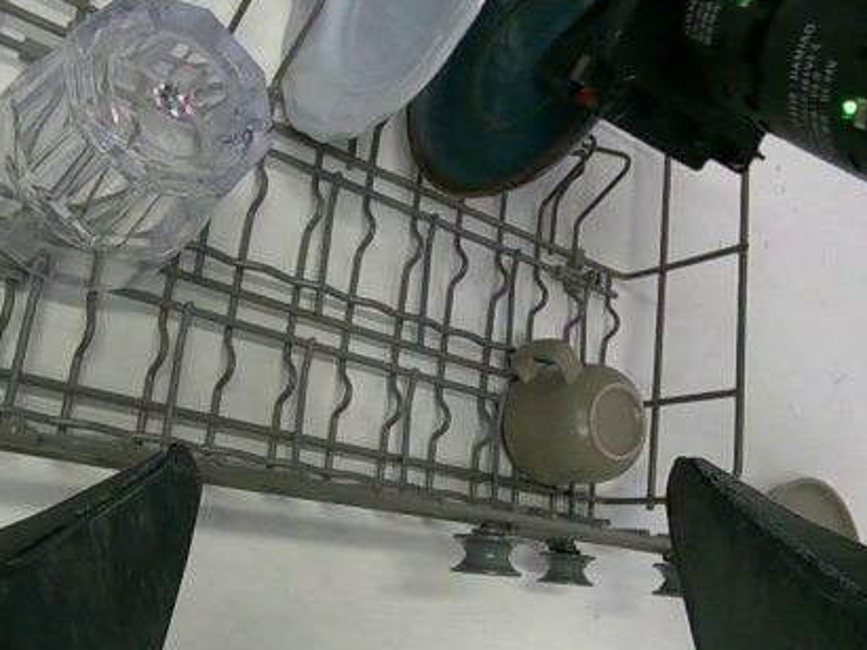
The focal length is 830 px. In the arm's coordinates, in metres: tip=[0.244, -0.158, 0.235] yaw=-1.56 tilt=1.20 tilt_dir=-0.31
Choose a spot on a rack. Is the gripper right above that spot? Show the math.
Rack: pixel (323, 345)
Spot straight below the gripper: (84, 500)
Error right in the picture: about 0.097 m
Error up in the picture: about 0.076 m
Picture right, in the arm's axes = (cos(yaw), sin(yaw)) = (cos(-1.56), sin(-1.56)) = (0.011, -1.000)
Picture up, in the arm's axes = (-sin(yaw), cos(yaw)) = (1.000, 0.011)
Move = error right * picture right + error up * picture up = 0.097 * (0.011, -1.000) + 0.076 * (1.000, 0.011) = (0.077, -0.096) m
Target = tip + move = (0.244, -0.158) + (0.077, -0.096) = (0.321, -0.254) m
Distance to move = sqrt(0.077^2 + (-0.096)^2) = 0.123 m
Lined up (within 0.02 m)? 0.123 >= 0.02, so no
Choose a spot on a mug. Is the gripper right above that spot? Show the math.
Mug: pixel (572, 414)
Spot straight below the gripper: (84, 500)
Error right in the picture: about 0.208 m
Error up in the picture: about 0.049 m
Picture right, in the arm's axes = (cos(yaw), sin(yaw)) = (cos(-1.56), sin(-1.56)) = (0.011, -1.000)
Picture up, in the arm's axes = (-sin(yaw), cos(yaw)) = (1.000, 0.011)
Move = error right * picture right + error up * picture up = 0.208 * (0.011, -1.000) + 0.049 * (1.000, 0.011) = (0.051, -0.207) m
Target = tip + move = (0.244, -0.158) + (0.051, -0.207) = (0.295, -0.365) m
Distance to move = sqrt(0.051^2 + (-0.207)^2) = 0.213 m
Lined up (within 0.02 m)? 0.213 >= 0.02, so no
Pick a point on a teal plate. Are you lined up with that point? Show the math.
Teal plate: pixel (488, 125)
Spot straight below the gripper: (84, 500)
Error right in the picture: about 0.137 m
Error up in the picture: about 0.174 m
Picture right, in the arm's axes = (cos(yaw), sin(yaw)) = (cos(-1.56), sin(-1.56)) = (0.011, -1.000)
Picture up, in the arm's axes = (-sin(yaw), cos(yaw)) = (1.000, 0.011)
Move = error right * picture right + error up * picture up = 0.137 * (0.011, -1.000) + 0.174 * (1.000, 0.011) = (0.176, -0.135) m
Target = tip + move = (0.244, -0.158) + (0.176, -0.135) = (0.420, -0.293) m
Distance to move = sqrt(0.176^2 + (-0.135)^2) = 0.222 m
Lined up (within 0.02 m)? 0.222 >= 0.02, so no
